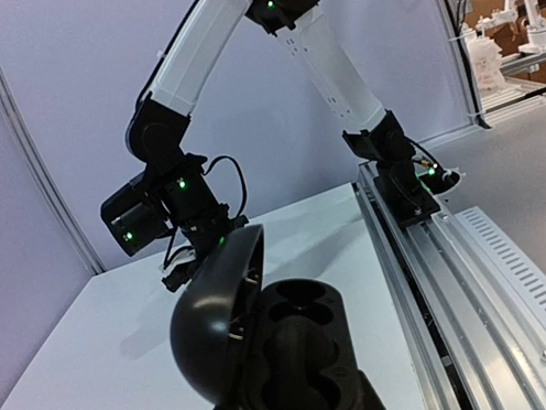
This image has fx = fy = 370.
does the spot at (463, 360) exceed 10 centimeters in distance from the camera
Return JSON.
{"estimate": true}
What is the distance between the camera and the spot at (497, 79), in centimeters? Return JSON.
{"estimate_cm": 90.6}
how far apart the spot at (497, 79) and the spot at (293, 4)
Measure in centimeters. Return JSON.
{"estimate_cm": 80.1}
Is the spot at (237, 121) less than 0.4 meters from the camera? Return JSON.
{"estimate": false}
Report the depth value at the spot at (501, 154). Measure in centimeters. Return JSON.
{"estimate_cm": 58.0}
